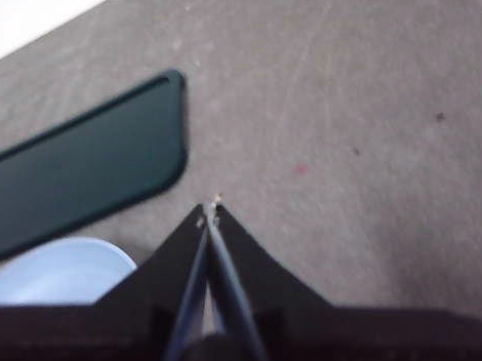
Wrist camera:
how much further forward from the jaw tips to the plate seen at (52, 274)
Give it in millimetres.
About 175 millimetres, forward only.

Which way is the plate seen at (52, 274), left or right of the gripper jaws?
It's left for the plate seen at (52, 274).

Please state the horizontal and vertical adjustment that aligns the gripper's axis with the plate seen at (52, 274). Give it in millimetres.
The gripper should go 116 millimetres left and 153 millimetres down.

